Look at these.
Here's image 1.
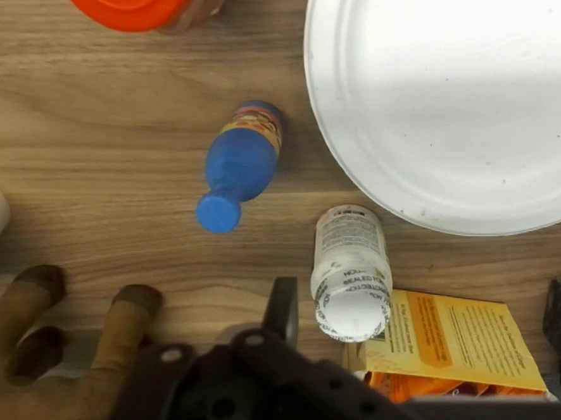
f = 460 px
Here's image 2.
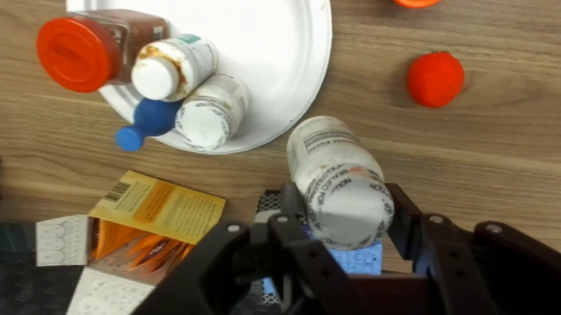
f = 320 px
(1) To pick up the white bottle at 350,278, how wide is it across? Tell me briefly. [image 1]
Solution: The real-world width of the white bottle at 350,278 is close to 0.043 meters.
